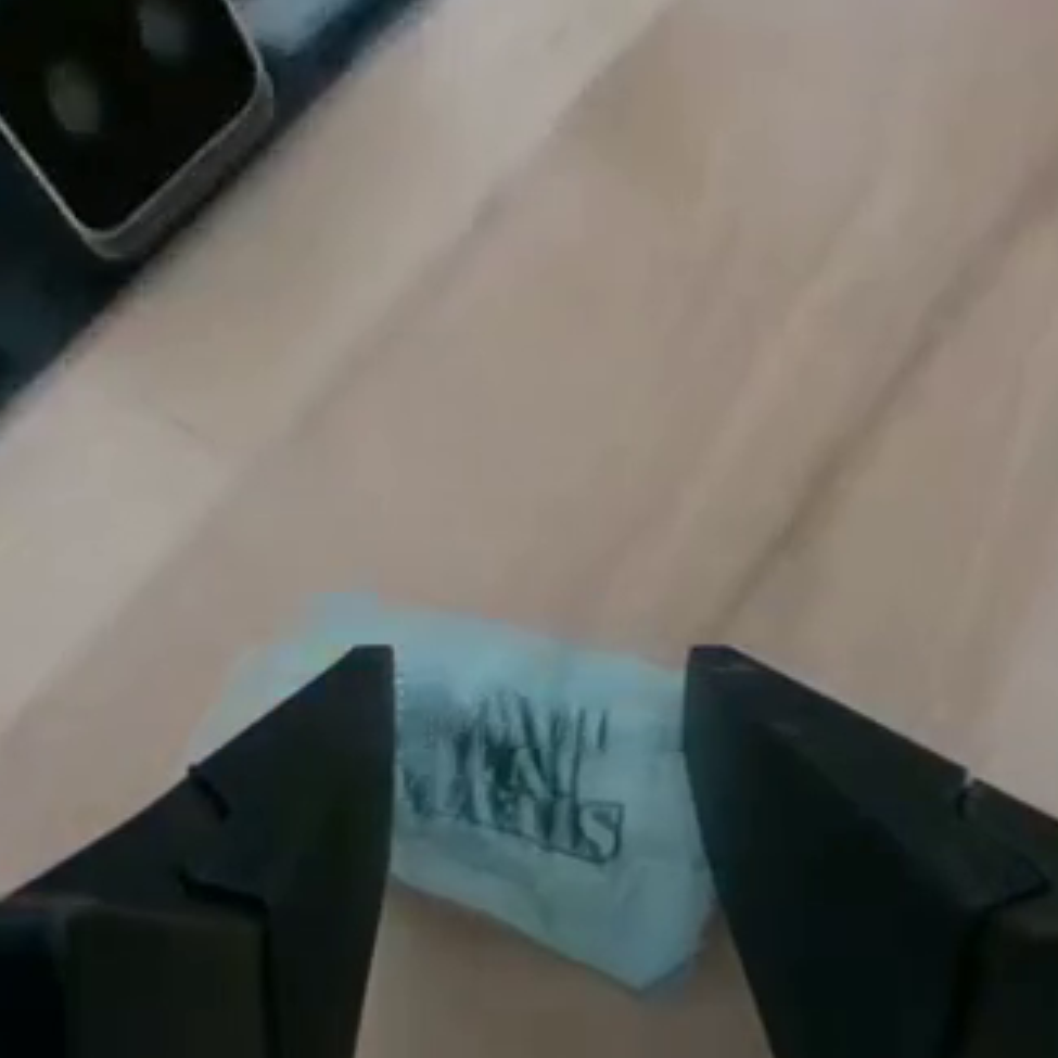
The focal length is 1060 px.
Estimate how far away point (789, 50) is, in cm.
17.4
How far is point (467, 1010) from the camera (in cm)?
10.8
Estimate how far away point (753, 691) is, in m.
0.093
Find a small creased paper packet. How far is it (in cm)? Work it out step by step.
Pixel: (542, 779)
Endpoints: (425, 889), (542, 634)
Apparent span = √((542 - 425)² + (889 - 634)²) = 281 px
Actual span ≈ 3.2 cm
Depth = focal length · actual span / apparent span = 1060 · 3.2 / 281 = 12.1 cm
